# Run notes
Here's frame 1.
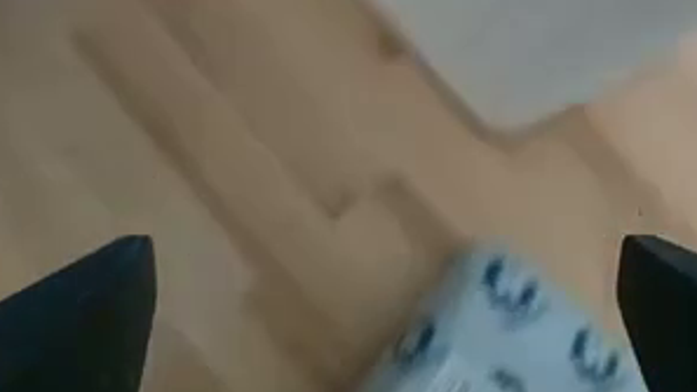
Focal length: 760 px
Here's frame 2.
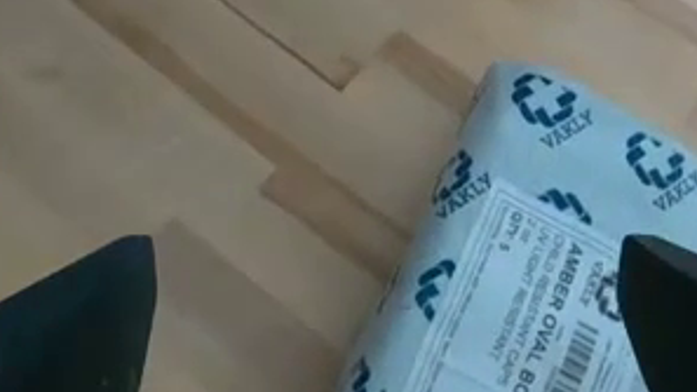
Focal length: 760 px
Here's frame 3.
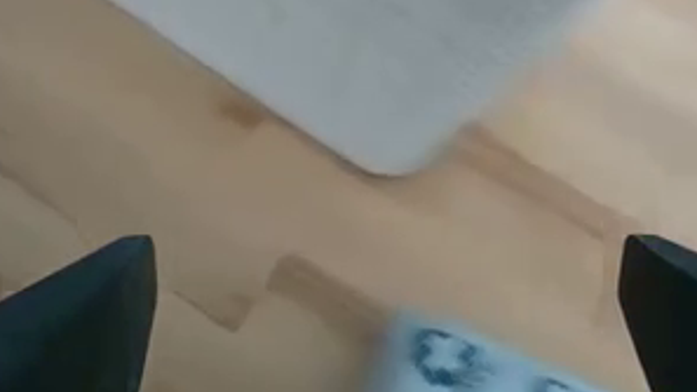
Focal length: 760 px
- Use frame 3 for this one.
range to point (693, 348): 92 mm
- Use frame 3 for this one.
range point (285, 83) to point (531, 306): 149 mm
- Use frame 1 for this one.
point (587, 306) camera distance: 392 mm
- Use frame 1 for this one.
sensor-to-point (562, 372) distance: 330 mm
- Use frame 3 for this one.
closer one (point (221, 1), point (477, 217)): point (221, 1)
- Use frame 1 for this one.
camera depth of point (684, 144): 422 mm
